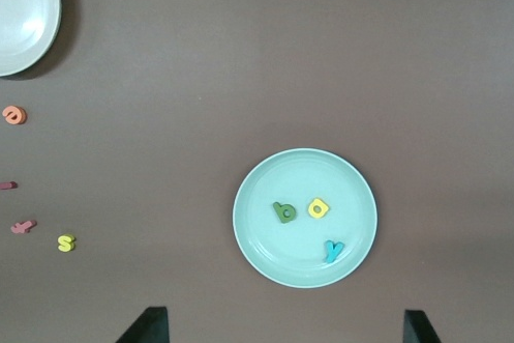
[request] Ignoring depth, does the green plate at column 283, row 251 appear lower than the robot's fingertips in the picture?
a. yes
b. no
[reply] b. no
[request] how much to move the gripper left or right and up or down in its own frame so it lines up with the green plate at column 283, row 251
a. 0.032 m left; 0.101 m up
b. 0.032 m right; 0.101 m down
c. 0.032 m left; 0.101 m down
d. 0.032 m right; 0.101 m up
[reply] c. 0.032 m left; 0.101 m down
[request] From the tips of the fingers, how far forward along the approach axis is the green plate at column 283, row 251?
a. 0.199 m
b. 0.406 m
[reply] b. 0.406 m
